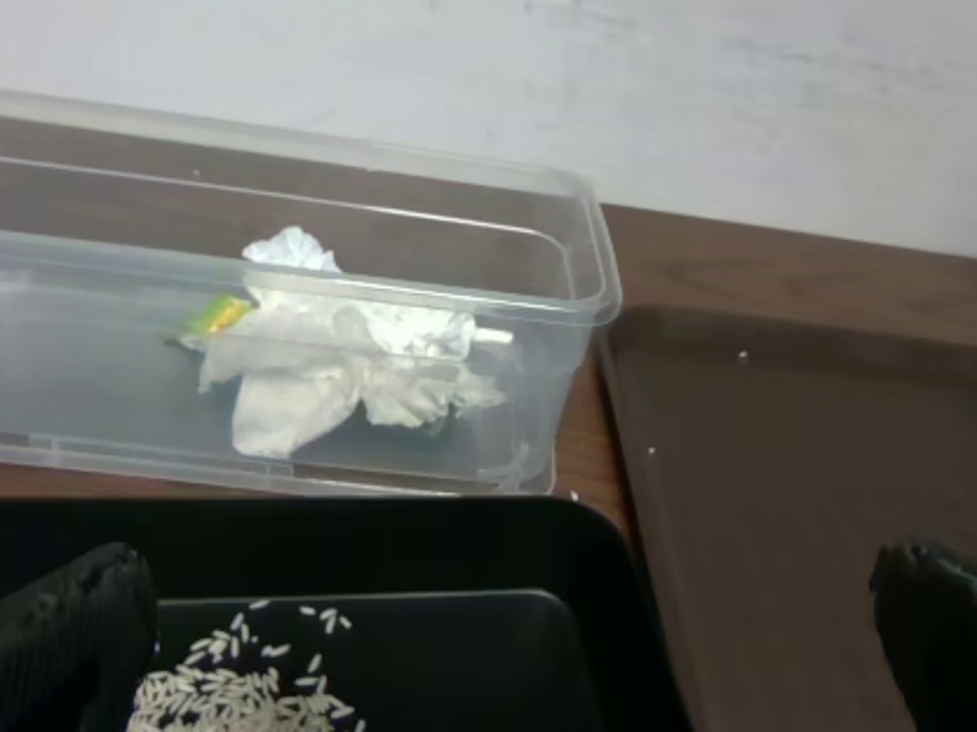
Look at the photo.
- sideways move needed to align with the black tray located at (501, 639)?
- 0.3 cm to the left.
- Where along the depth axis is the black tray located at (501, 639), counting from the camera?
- 26.9 cm.
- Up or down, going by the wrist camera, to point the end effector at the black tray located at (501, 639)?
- Down.
